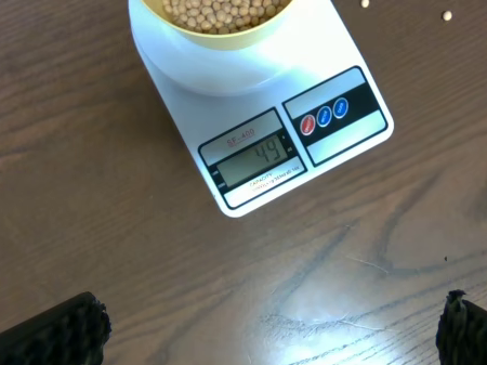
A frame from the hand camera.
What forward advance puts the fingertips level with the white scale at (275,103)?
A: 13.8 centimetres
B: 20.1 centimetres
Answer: B
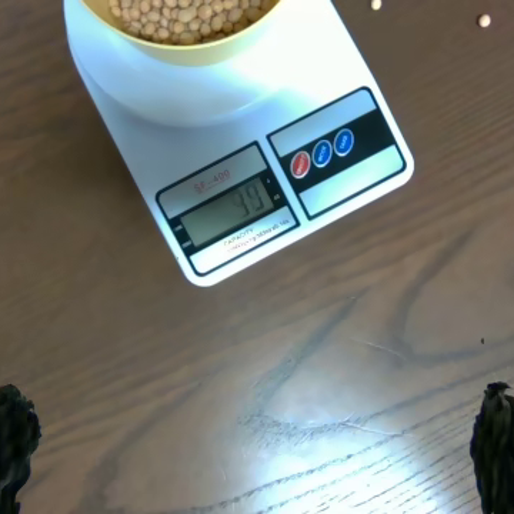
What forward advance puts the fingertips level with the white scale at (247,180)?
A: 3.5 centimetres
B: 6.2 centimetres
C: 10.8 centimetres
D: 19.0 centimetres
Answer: D
